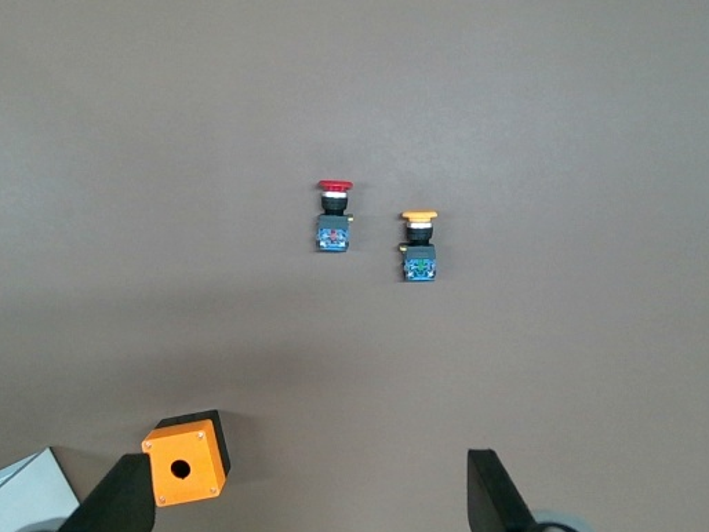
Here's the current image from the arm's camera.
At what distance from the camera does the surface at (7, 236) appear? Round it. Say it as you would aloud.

sixty-one centimetres

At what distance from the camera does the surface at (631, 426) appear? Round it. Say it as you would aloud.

sixty-five centimetres

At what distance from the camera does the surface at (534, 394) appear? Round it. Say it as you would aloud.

sixty-four centimetres

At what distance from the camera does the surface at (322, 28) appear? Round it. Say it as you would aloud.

fifty-eight centimetres

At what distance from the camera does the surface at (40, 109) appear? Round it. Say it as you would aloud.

fifty-nine centimetres

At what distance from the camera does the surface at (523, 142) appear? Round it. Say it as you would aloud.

sixty centimetres

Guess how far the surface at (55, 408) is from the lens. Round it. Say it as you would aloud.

sixty-three centimetres

